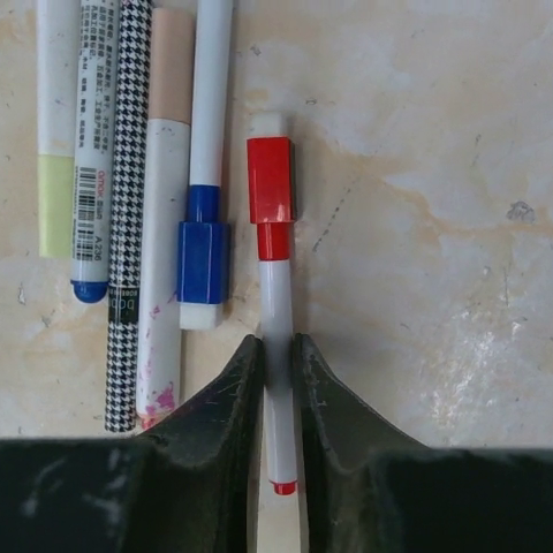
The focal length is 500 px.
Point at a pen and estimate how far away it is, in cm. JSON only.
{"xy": [173, 23], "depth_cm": 14.0}
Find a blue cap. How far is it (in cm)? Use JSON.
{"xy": [88, 290], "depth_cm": 14.9}
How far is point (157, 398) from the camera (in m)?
0.149
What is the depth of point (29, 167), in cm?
15.8
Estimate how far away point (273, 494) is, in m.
0.158
